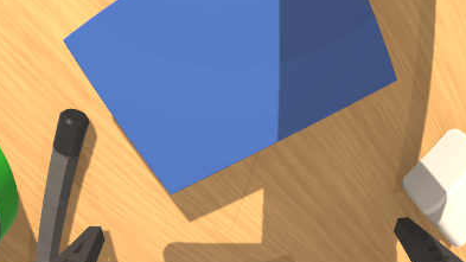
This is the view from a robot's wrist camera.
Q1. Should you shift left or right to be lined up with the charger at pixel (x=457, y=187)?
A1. right

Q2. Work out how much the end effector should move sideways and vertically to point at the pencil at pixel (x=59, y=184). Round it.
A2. left: 6 centimetres, up: 2 centimetres

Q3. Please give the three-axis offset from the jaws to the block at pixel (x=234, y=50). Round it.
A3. left: 1 centimetre, up: 6 centimetres, back: 2 centimetres

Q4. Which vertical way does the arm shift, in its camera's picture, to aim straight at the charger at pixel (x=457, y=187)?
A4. up

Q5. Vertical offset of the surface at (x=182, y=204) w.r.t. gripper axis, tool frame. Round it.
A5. up: 1 centimetre

